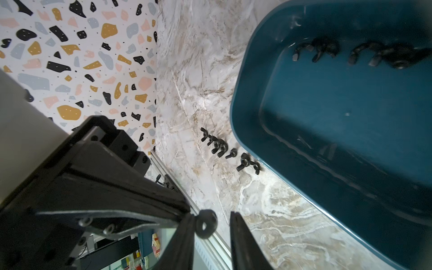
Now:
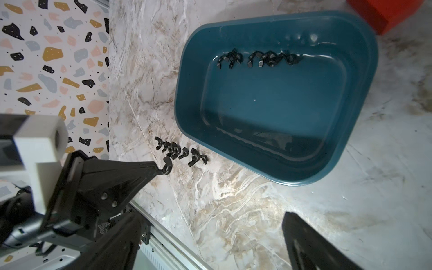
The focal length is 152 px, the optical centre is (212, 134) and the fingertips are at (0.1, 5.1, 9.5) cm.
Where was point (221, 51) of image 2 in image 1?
[303, 36]
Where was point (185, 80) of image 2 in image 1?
[247, 75]
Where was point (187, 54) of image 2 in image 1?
[257, 40]
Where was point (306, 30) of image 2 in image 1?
out of view
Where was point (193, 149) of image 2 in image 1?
[244, 154]
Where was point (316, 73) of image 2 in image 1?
out of view
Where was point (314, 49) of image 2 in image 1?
out of view
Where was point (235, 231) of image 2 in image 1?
[284, 254]
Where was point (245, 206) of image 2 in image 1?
[304, 236]
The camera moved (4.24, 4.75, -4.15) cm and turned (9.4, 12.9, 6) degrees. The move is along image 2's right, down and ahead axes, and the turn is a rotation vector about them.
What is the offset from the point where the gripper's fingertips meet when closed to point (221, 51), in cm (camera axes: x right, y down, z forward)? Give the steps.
In image 1: (303, 36)
Lens distortion: small
With the camera's turn undone = (303, 36) rotated by (-9.4, -12.9, -6) degrees = (249, 69)
Shift in x = 249 - 221 = 28 px
Pixels from centre = 249 - 212 = 37 px
Depth = (focal length * move right - pixels from centre * move ahead) / shift = (152 * 4.24 - 37 * (-4.15)) / 28 = (644.48 - (-153.55)) / 28 = 798.03 / 28 = 28.5 cm
Right of the camera ≈ 1.7 cm
Down from the camera ≈ -14.5 cm
Offset = (right, down, depth) - fingertips = (1.7, -14.5, 28.5) - (0.1, 5.1, 9.5) = (1.6, -19.6, 19.0) cm
Between the fingers? no
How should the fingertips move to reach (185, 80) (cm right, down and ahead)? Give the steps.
In image 1: (247, 75)
Lens distortion: small
With the camera's turn undone = (247, 75) rotated by (-9.4, -12.9, -6) degrees = (207, 102)
Shift in x = 207 - 185 = 22 px
Pixels from centre = 207 - 212 = -5 px
Depth = (focal length * move right - pixels from centre * move ahead) / shift = (152 * 4.24 - (-5) * (-4.15)) / 22 = (644.48 - 20.75) / 22 = 623.73 / 22 = 28.4 cm
Right of the camera ≈ -5.0 cm
Down from the camera ≈ -9.3 cm
Offset = (right, down, depth) - fingertips = (-5.0, -9.3, 28.4) - (0.1, 5.1, 9.5) = (-5.1, -14.4, 18.9) cm
Between the fingers? no
